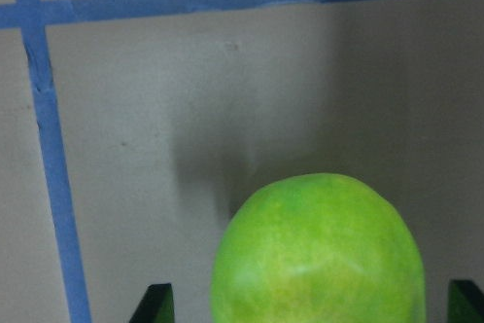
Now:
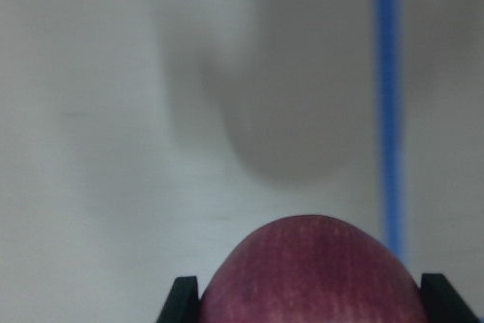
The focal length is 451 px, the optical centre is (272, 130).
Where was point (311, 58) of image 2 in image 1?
out of view
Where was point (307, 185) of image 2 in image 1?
out of view
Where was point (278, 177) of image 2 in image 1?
out of view
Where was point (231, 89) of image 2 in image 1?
out of view
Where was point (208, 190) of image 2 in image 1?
out of view
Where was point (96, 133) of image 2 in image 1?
out of view
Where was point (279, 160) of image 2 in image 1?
out of view
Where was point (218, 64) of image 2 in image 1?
out of view
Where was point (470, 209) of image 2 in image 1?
out of view
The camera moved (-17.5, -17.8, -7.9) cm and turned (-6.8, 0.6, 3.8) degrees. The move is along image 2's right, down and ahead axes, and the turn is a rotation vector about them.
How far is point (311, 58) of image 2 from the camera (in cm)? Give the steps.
Same point in image 1: out of view, so can't triangulate
Depth ~ 20.6 cm
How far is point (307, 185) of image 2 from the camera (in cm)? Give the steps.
Same point in image 1: out of view, so can't triangulate
Depth ~ 22.6 cm
